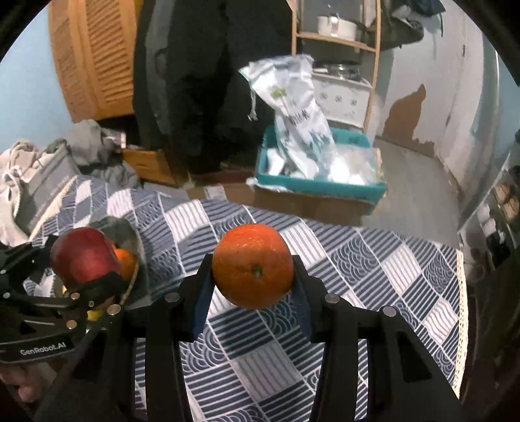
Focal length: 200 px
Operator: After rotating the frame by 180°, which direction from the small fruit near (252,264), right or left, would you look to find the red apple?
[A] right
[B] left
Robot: A
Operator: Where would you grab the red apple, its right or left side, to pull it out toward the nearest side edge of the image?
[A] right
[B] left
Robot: B
